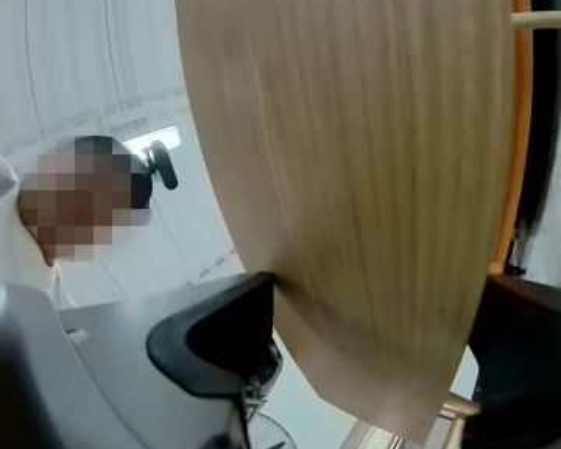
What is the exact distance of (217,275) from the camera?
10.083 ft

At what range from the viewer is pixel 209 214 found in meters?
2.81

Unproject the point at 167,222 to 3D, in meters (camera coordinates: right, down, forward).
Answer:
(-1.149, 0.008, 2.519)

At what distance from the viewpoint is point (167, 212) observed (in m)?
2.50

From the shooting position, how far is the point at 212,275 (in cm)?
302.8

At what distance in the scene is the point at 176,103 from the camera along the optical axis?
6.732ft

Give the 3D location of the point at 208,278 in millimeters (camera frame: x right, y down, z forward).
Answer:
(-860, 638, 2993)

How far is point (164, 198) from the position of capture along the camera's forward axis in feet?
8.00

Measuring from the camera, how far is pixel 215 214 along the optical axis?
2.86 m

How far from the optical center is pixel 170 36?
1.92 metres

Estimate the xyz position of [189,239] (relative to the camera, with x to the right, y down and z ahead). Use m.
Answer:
(-0.987, 0.177, 2.725)

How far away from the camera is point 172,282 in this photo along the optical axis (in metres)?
2.71
